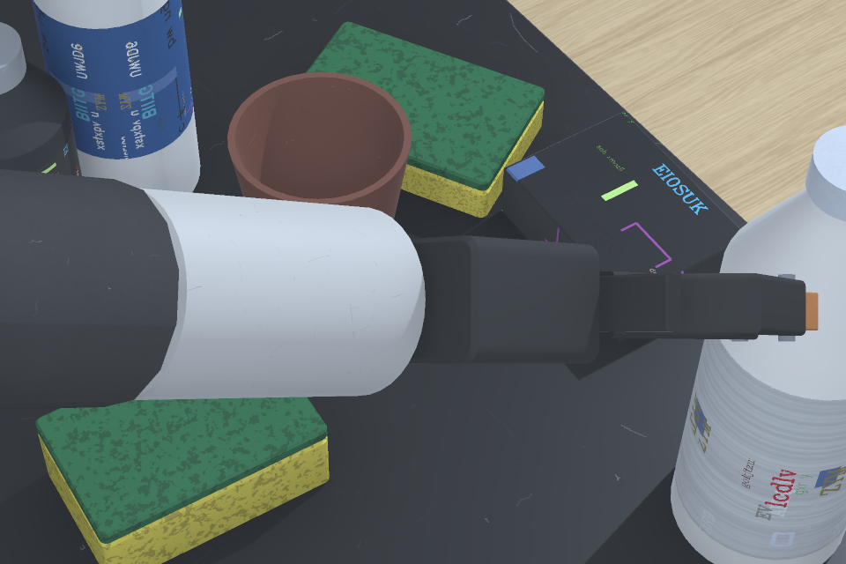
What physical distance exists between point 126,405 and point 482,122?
0.219 meters

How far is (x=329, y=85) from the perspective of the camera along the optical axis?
0.751 meters

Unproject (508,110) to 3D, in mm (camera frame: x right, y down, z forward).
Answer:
(39, -78, 810)

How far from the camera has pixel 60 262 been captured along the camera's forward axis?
0.347 metres

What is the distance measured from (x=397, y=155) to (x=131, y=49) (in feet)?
0.382

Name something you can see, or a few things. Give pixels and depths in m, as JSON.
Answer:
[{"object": "sponge", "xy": [179, 469], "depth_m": 0.669}]

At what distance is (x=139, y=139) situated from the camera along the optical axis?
75.9cm

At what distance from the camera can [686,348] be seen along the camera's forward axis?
75.6 centimetres

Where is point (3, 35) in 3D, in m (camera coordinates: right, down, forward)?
(-0.166, -0.097, 0.704)

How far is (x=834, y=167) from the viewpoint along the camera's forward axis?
0.553 metres

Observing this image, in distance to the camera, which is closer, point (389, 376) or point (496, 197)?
point (389, 376)

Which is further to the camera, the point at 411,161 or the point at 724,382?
the point at 411,161

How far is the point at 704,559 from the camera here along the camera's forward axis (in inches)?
27.21

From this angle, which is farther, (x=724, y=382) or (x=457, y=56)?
(x=457, y=56)

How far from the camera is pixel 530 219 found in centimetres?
78.2

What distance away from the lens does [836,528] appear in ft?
2.202

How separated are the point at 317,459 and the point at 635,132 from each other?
0.218 meters

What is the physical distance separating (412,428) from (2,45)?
8.80 inches
